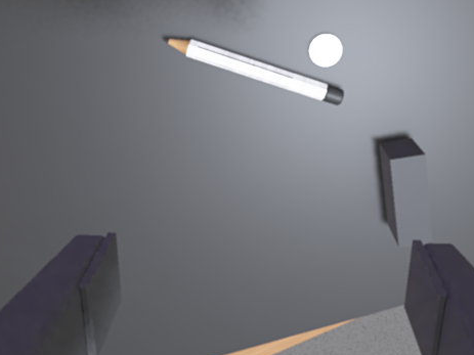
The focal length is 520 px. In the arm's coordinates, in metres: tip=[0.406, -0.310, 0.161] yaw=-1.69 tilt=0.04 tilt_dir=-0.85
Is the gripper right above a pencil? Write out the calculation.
Pencil: at (258, 71)
Going straight down, the gripper lands at: (258, 67)
Gap right in the image ≈ 0.000 m
Gap up in the image ≈ -0.002 m
Image right, in the arm's axes = (cos(yaw), sin(yaw)) = (cos(-1.69), sin(-1.69)) = (-0.119, -0.993)
Image up, in the arm's axes = (-sin(yaw), cos(yaw)) = (0.993, -0.119)
Move = gap right × image right + gap up × image up = 0.000 × (-0.119, -0.993) + (-0.002) × (0.993, -0.119) = (-0.002, 0.000) m
New position = tip + move = (0.406, -0.310) + (-0.002, 0.000) = (0.404, -0.310) m
Distance to move = √((-0.002)² + 0.000²) = 0.002 m
Lined up (within 0.02 m)? 0.002 < 0.02, so yes
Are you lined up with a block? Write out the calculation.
Block: at (406, 191)
Going straight down, the gripper lands at: (258, 67)
Gap right in the image ≈ 0.092 m
Gap up in the image ≈ -0.073 m
Image right, in the arm's axes = (cos(yaw), sin(yaw)) = (cos(-1.69), sin(-1.69)) = (-0.119, -0.993)
Image up, in the arm's axes = (-sin(yaw), cos(yaw)) = (0.993, -0.119)
Move = gap right × image right + gap up × image up = 0.092 × (-0.119, -0.993) + (-0.073) × (0.993, -0.119) = (-0.083, -0.083) m
New position = tip + move = (0.406, -0.310) + (-0.083, -0.083) = (0.323, -0.393) m
Distance to move = √((-0.083)² + (-0.083)²) = 0.117 m
Lined up (within 0.02 m)? 0.117 ≥ 0.02, so no
